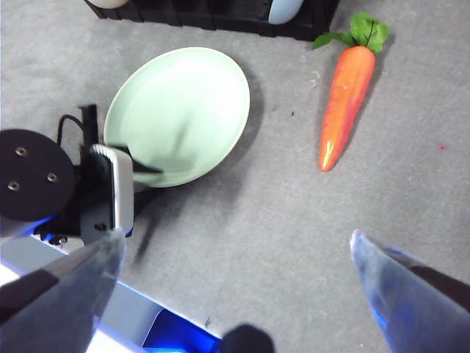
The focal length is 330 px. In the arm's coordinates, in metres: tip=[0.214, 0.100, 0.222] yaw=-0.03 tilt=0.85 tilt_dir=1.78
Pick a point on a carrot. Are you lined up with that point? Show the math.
Carrot: pixel (368, 33)
Where the gripper would land, going straight down: (295, 296)
Offset right in the picture ≈ 0.101 m
Offset up in the picture ≈ 0.268 m
Picture right, in the arm's axes = (cos(yaw), sin(yaw)) = (cos(-0.03), sin(-0.03)) = (1.000, -0.030)
Picture up, in the arm's axes = (-sin(yaw), cos(yaw)) = (0.030, 1.000)
Move = offset right · picture right + offset up · picture up = 0.101 · (1.000, -0.030) + 0.268 · (0.030, 1.000) = (0.109, 0.265) m
Goal = tip + move = (0.214, 0.100) + (0.109, 0.265) = (0.323, 0.365) m
Length of the move = √(0.109² + 0.265²) = 0.287 m
Lined up (within 0.02 m)? 0.287 ≥ 0.02, so no
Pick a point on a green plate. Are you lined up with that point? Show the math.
Green plate: pixel (178, 113)
Where the gripper would land, going straight down: (295, 296)
Offset right in the picture ≈ -0.140 m
Offset up in the picture ≈ 0.230 m
Picture right, in the arm's axes = (cos(yaw), sin(yaw)) = (cos(-0.03), sin(-0.03)) = (1.000, -0.030)
Picture up, in the arm's axes = (-sin(yaw), cos(yaw)) = (0.030, 1.000)
Move = offset right · picture right + offset up · picture up = -0.140 · (1.000, -0.030) + 0.230 · (0.030, 1.000) = (-0.133, 0.234) m
Goal = tip + move = (0.214, 0.100) + (-0.133, 0.234) = (0.081, 0.334) m
Length of the move = √((-0.133)² + 0.234²) = 0.269 m
Lined up (within 0.02 m)? 0.269 ≥ 0.02, so no
